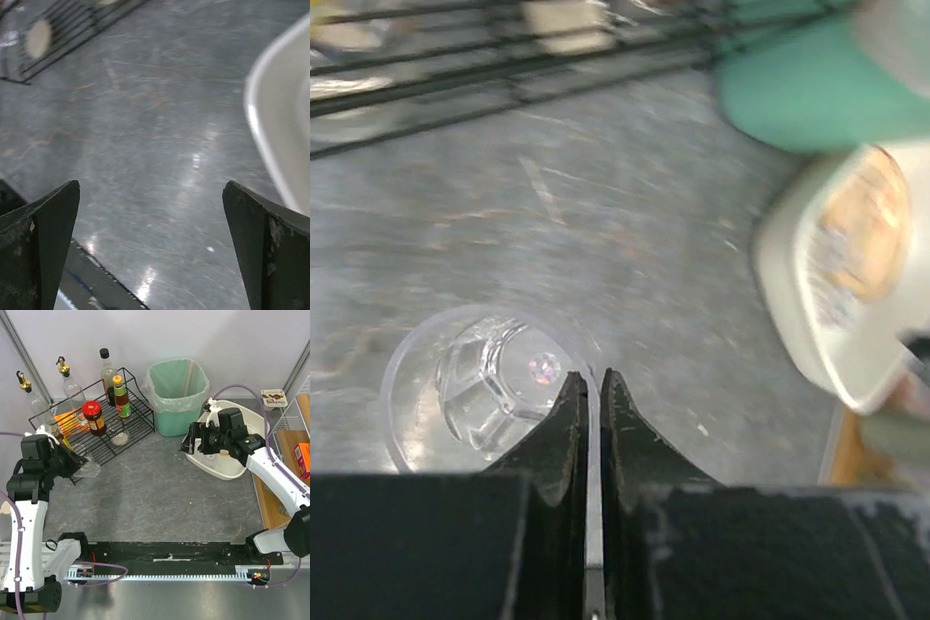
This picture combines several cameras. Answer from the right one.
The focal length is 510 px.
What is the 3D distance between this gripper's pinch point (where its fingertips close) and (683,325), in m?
0.385

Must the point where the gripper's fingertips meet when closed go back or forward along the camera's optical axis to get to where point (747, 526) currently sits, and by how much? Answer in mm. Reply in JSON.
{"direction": "back", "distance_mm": 115}

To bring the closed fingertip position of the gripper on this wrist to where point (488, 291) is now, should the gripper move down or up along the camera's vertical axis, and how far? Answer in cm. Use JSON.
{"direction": "up", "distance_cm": 3.5}

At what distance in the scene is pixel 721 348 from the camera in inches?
22.28

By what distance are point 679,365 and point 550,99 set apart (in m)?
0.286

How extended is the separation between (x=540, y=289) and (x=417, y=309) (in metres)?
0.101

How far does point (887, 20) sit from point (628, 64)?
0.203 m

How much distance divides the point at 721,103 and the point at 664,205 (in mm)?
124

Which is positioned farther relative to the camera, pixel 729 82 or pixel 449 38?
pixel 729 82

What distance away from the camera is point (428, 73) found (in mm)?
348

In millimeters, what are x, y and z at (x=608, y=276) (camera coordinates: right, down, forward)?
(-11, -30, 463)

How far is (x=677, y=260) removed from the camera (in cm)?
51.2

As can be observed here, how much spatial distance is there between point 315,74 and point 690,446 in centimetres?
34.5

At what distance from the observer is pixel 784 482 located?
0.034 meters

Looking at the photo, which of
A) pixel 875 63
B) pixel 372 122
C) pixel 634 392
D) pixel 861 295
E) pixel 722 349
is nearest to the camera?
pixel 634 392

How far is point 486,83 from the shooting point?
37.3cm

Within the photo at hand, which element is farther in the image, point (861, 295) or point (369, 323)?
point (861, 295)

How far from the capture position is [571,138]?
0.424m

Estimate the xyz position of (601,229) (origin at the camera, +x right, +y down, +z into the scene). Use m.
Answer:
(-0.017, -0.072, 0.453)

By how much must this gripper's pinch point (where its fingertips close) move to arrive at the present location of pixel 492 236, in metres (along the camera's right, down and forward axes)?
(-0.092, -0.077, 0.244)

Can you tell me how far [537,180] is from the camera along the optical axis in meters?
0.410

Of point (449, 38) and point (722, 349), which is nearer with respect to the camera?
point (449, 38)

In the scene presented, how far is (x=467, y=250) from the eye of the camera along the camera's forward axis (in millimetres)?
382

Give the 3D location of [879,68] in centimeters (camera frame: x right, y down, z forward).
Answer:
(19.2, -17.9, 37.8)

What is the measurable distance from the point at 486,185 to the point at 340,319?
14.3 cm

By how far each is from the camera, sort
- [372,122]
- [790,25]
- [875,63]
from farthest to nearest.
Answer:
1. [790,25]
2. [875,63]
3. [372,122]

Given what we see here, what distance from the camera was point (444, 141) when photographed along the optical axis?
0.363 meters
